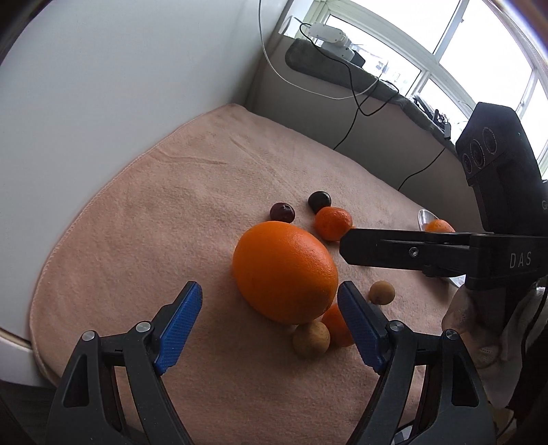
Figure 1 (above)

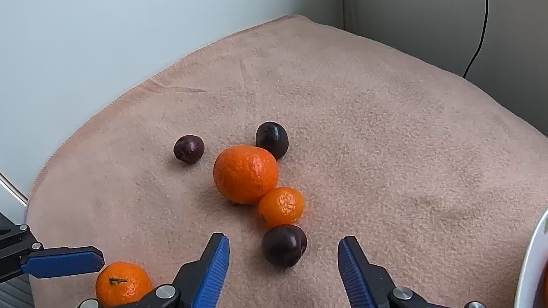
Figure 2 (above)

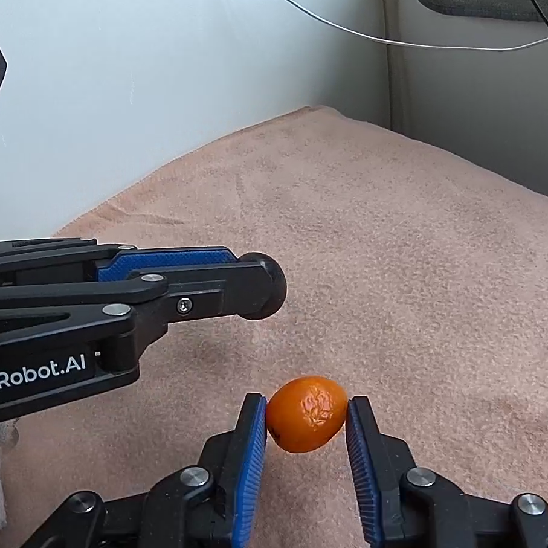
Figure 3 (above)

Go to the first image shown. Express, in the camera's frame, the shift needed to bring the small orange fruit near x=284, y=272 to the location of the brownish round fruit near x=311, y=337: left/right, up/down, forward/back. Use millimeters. Right: 19 mm; down: 47 mm; forward: 9 mm
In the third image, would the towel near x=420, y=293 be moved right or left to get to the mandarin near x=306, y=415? Left
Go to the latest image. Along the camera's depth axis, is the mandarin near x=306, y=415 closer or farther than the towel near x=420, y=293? Closer
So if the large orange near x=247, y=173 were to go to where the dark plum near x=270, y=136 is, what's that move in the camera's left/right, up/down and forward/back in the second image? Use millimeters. Right: 13 mm; up: 26 mm; forward: 29 mm
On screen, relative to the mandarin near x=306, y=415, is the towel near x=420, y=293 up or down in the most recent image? Up
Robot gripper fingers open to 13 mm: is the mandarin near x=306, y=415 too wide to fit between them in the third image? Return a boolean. True
